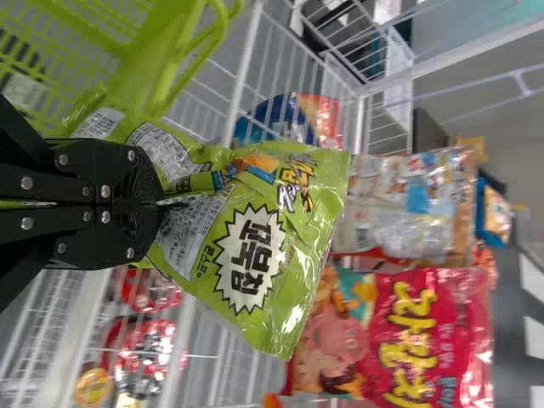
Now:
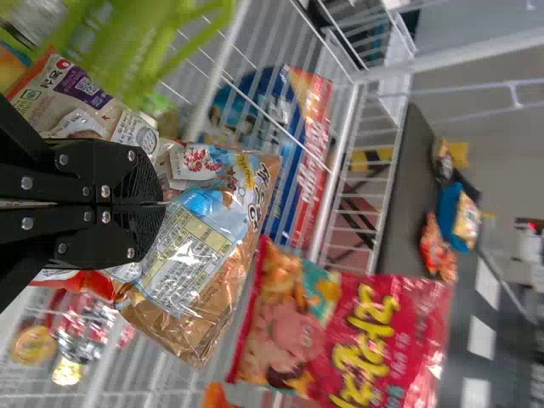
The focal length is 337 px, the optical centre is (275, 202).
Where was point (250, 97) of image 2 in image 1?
[266, 125]
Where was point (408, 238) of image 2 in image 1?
hidden
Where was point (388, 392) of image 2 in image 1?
[440, 384]
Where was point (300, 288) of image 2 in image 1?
[337, 294]
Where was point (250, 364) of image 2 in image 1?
[302, 373]
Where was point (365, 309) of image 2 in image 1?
[404, 305]
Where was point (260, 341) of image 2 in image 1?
[308, 350]
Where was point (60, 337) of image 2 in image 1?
[117, 375]
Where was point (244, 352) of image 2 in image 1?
[295, 363]
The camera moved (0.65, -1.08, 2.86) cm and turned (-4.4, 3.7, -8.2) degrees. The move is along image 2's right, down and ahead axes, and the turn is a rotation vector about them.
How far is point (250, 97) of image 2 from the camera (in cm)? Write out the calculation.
Match in image 1: (266, 125)
Lens distortion: small
Without the rotation = (266, 125) rotated by (4.4, -3.7, 8.2) degrees = (257, 95)
Shift in x = 257 - 250 = 7 px, too small to triangulate
Depth ~ 51.1 cm
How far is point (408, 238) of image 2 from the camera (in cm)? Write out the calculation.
Match in image 1: hidden, so can't triangulate
Depth ~ 123.6 cm
